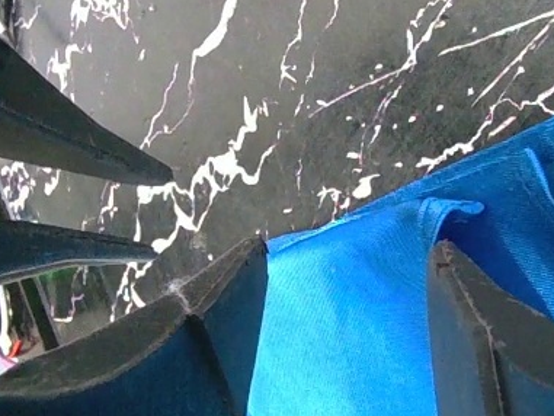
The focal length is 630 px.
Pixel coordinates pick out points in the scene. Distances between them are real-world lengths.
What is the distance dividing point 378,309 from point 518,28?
95mm

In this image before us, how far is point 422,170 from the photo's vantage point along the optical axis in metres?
0.18

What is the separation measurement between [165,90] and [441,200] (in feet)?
0.53

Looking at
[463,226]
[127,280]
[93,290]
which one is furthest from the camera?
[93,290]

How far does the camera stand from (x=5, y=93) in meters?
0.17

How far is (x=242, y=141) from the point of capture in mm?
247

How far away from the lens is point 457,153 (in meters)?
0.17

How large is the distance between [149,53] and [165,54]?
14mm

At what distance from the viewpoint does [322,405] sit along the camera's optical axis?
0.23 metres

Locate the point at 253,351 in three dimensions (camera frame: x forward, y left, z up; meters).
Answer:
(0.133, 0.004, -0.029)

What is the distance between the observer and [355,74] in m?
0.19

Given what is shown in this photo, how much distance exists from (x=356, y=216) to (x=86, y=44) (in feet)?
0.69

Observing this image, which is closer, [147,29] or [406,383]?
[406,383]

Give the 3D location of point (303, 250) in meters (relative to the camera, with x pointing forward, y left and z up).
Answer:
(0.218, -0.010, -0.014)

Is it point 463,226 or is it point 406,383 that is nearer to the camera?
point 463,226

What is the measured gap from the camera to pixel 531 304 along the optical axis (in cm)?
15.3

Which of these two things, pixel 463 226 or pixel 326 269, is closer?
pixel 463 226

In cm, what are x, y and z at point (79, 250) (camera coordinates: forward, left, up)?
(19.3, 5.6, -1.2)

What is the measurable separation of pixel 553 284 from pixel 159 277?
215 millimetres

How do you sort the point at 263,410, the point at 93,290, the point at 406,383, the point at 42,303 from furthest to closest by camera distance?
the point at 42,303 → the point at 93,290 → the point at 263,410 → the point at 406,383

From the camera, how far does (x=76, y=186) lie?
15.22 inches

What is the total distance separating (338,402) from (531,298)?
0.09 m

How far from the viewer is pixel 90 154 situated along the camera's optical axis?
201 mm
